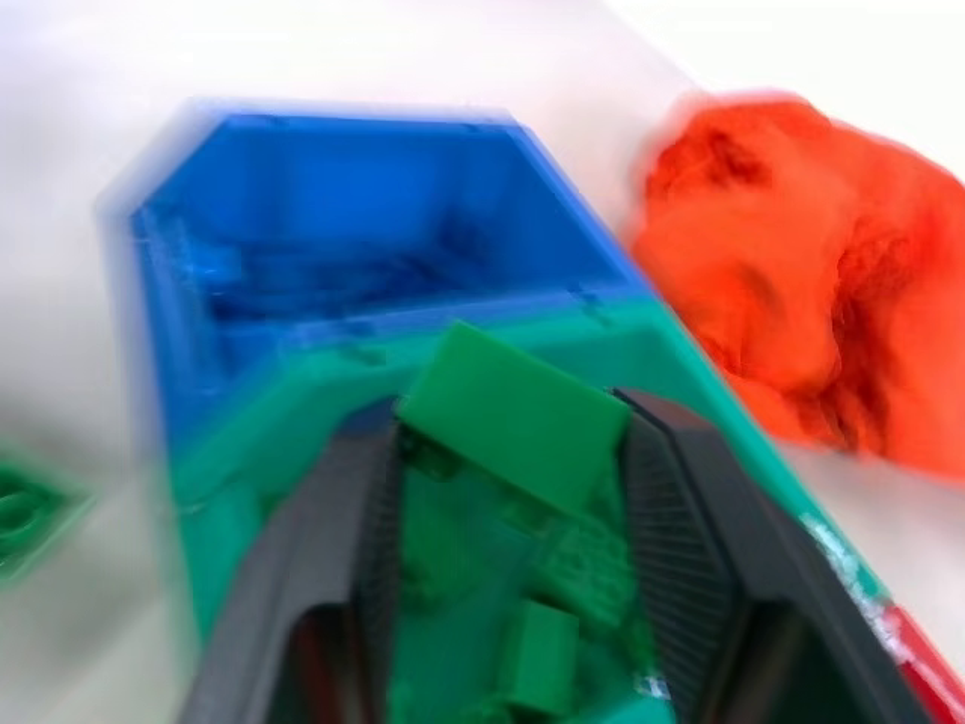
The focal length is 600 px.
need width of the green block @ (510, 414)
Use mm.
approximately 18 millimeters
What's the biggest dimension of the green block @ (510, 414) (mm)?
approximately 29 millimeters
